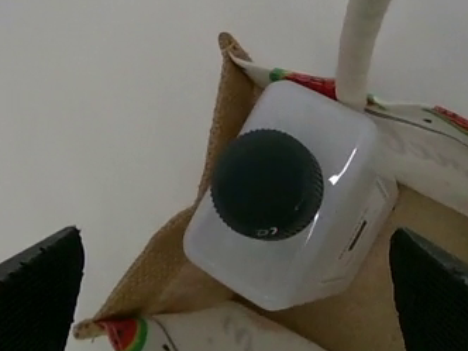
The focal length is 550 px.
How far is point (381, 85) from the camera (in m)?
0.355
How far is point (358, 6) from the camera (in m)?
0.141
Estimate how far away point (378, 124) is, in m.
0.224
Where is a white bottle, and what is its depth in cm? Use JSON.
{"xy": [293, 210], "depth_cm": 17.1}
